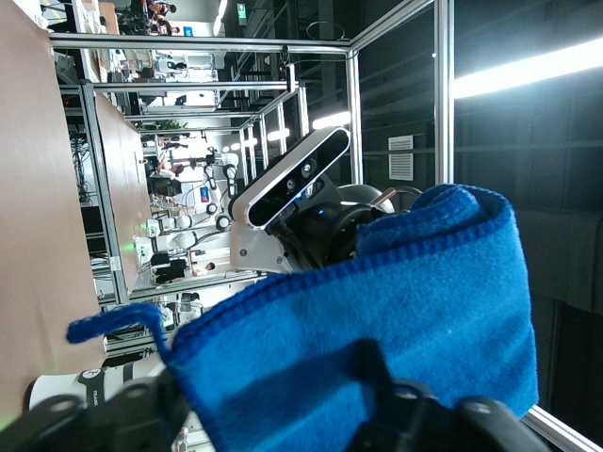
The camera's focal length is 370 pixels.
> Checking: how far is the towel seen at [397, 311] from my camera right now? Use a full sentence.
Looking through the camera, the towel seen at [397, 311] is about 15.5 centimeters away.
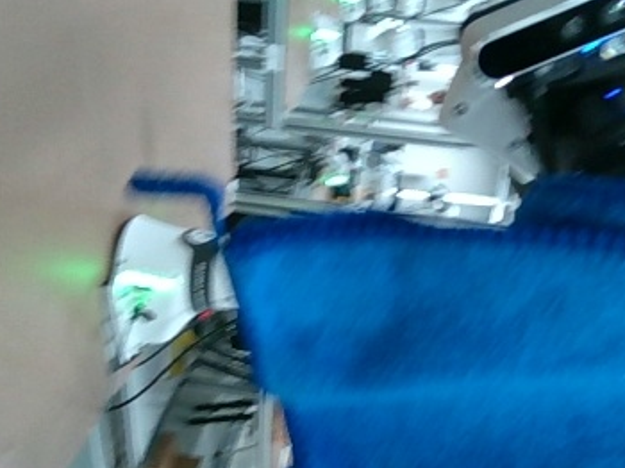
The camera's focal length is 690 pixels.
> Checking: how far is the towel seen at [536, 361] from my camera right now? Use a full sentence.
Looking through the camera, the towel seen at [536, 361] is about 19.3 centimeters away.
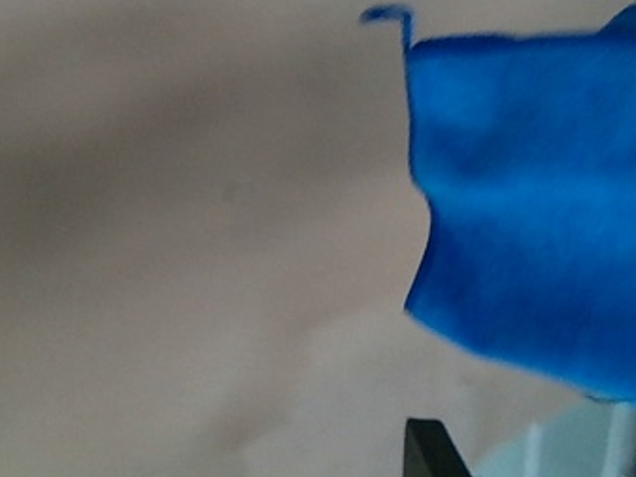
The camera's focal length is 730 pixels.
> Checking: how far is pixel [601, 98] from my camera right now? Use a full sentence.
Looking through the camera, pixel [601, 98] is about 29.5 centimeters away.
